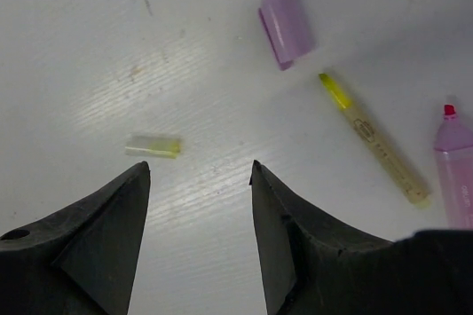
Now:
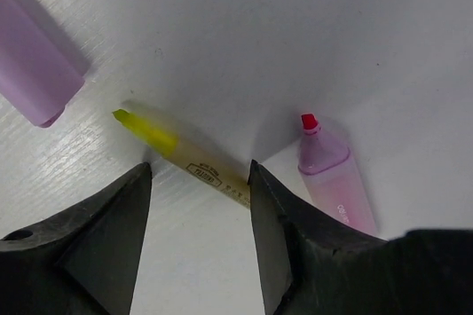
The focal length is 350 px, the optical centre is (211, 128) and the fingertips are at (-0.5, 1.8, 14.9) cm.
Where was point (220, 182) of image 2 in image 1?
[373, 139]
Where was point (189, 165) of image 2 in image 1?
[356, 120]
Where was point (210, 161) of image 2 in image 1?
[370, 123]
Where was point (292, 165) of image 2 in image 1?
[429, 140]
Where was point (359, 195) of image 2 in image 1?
out of view
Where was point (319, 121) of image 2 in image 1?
[457, 112]
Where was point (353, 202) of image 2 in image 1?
out of view
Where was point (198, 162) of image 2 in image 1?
[363, 120]
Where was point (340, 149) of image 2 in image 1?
[469, 136]
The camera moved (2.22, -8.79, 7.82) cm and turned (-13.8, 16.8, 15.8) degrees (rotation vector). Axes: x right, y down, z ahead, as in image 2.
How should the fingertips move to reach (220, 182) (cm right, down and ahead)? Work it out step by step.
In image 1: (373, 139)
Lens distortion: small
Corrected for the turn = (373, 139) rotated by (13.8, -16.8, -15.8) degrees = (250, 28)
Parallax in y = 28 - 182 = -154 px
Pixels from centre = 28 - 128 = -100 px
Depth = (focal length * move down - pixels from centre * move ahead) / parallax = (350 * (-8.79) - (-100) * 7.82) / (-154) = (-3076.5 - (-782)) / (-154) = -2294.5 / (-154) = 14.9 cm
Right of the camera = (x - centre x) * depth / focal length = (220 - 211) * 14.9 / 350 = 0.4 cm
Down from the camera = (y - centre y) * depth / focal length = (182 - 128) * 14.9 / 350 = 2.3 cm
Offset = (right, down, depth) - fingertips = (0.4, 2.3, 14.9) - (-0.5, 1.8, 14.9) = (0.9, 0.5, 0.0) cm
Would closing now pinch that exact spot? yes
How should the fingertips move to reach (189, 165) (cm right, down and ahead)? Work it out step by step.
In image 1: (356, 120)
Lens distortion: small
Corrected for the turn = (356, 120) rotated by (13.8, -16.8, -15.8) degrees = (232, 13)
Parallax in y = 13 - 165 = -152 px
Pixels from centre = 13 - 128 = -115 px
Depth = (focal length * move down - pixels from centre * move ahead) / parallax = (350 * (-8.79) - (-115) * 7.82) / (-152) = (-3076.5 - (-899.3)) / (-152) = -2177.2 / (-152) = 14.3 cm
Right of the camera = (x - centre x) * depth / focal length = (189 - 211) * 14.3 / 350 = -0.9 cm
Down from the camera = (y - centre y) * depth / focal length = (165 - 128) * 14.3 / 350 = 1.5 cm
Offset = (right, down, depth) - fingertips = (-0.9, 1.5, 14.3) - (-0.5, 1.8, 14.9) = (-0.4, -0.3, -0.6) cm
Would closing now pinch that exact spot? yes
